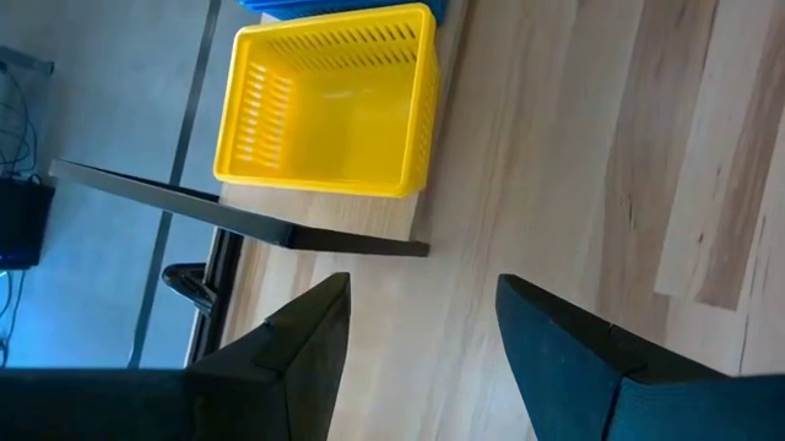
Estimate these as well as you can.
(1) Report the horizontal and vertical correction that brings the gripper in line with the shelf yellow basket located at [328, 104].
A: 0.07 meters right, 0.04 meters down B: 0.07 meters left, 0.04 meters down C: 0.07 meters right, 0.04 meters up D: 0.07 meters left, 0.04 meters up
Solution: D
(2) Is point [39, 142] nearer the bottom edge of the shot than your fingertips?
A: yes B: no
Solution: B
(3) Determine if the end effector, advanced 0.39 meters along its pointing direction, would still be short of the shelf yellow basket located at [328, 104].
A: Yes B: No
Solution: B
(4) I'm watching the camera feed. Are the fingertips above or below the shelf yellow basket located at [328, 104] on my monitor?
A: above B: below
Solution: B
